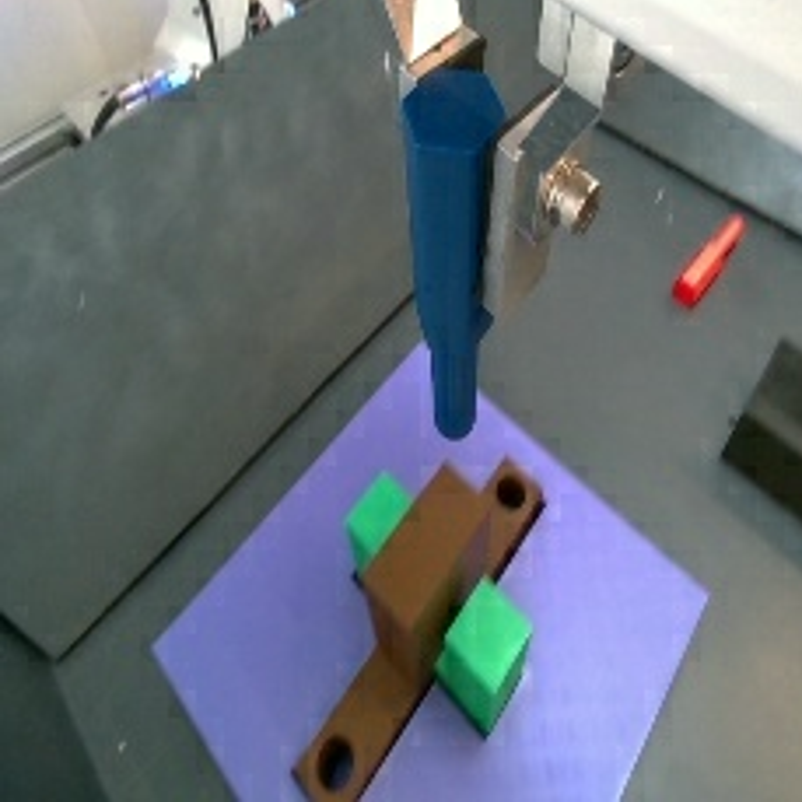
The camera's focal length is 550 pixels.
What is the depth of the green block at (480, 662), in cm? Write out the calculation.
True size ≈ 5.5 cm
Edges: (458, 702), (513, 604)
Apparent size = √((513 - 458)² + (702 - 604)²) = 112 px
Depth = focal length × true size / apparent size = 550 × 5.5 / 112 = 27.0 cm
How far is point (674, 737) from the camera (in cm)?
33.1
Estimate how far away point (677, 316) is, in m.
0.50
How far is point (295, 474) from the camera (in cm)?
43.0
